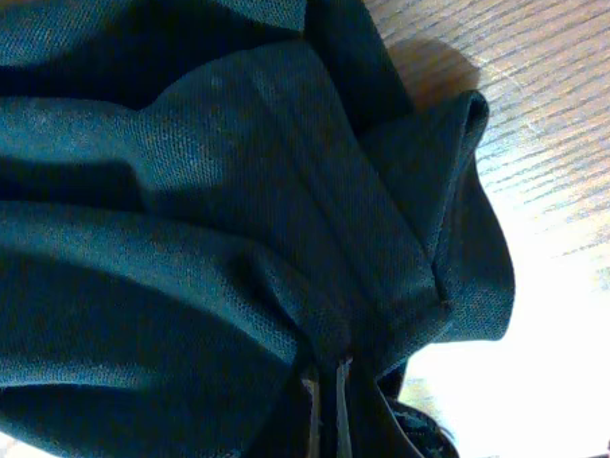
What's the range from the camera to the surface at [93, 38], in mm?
124 mm
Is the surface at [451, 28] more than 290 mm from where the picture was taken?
No
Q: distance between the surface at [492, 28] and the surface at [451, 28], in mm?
12 mm
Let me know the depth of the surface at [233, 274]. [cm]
12.2 cm
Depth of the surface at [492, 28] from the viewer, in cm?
12.2 cm
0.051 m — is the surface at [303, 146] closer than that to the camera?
No
